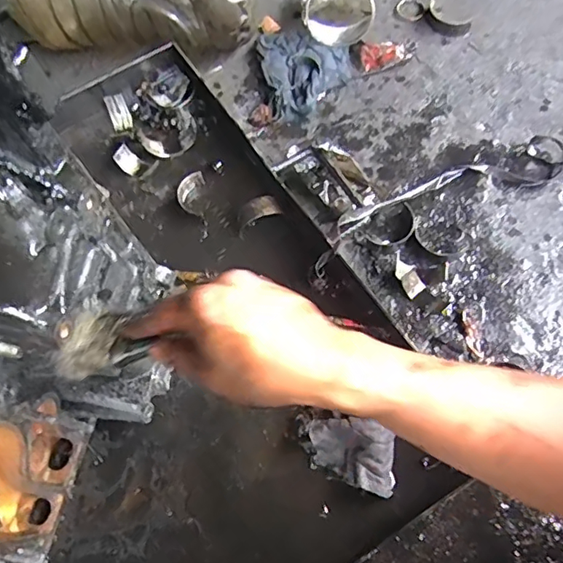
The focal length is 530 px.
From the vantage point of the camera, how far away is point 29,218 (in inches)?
12.95

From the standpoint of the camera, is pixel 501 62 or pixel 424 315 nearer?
pixel 424 315

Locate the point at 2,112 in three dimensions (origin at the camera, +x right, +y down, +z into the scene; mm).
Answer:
(-161, -96, 323)

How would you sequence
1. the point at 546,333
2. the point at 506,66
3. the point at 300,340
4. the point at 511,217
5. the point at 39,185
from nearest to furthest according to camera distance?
1. the point at 300,340
2. the point at 39,185
3. the point at 546,333
4. the point at 511,217
5. the point at 506,66

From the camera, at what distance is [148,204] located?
0.720 meters

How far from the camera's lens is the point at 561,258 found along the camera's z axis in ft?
2.108

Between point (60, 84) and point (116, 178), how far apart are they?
20.4 cm

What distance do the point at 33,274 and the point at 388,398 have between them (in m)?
0.235

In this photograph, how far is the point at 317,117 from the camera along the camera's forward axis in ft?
2.514

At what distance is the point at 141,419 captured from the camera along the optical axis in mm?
555

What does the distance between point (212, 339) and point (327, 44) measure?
2.086 ft

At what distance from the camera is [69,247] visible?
0.371 metres

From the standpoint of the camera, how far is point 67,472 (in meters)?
0.570

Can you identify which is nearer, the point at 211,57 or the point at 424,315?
the point at 424,315

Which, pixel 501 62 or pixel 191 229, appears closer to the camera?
pixel 191 229

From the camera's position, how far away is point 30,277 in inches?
13.52

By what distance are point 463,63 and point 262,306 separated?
0.649 meters

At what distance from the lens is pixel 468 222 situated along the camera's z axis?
26.56 inches

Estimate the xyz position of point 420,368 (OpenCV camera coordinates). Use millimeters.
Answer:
(80, 51, 295)

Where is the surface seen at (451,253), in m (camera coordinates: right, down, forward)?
(0.217, -0.034, 0.660)

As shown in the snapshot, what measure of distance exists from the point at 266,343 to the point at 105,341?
14.4 cm

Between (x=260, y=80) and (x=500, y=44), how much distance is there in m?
0.371

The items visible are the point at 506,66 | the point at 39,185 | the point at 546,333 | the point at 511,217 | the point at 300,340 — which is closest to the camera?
the point at 300,340
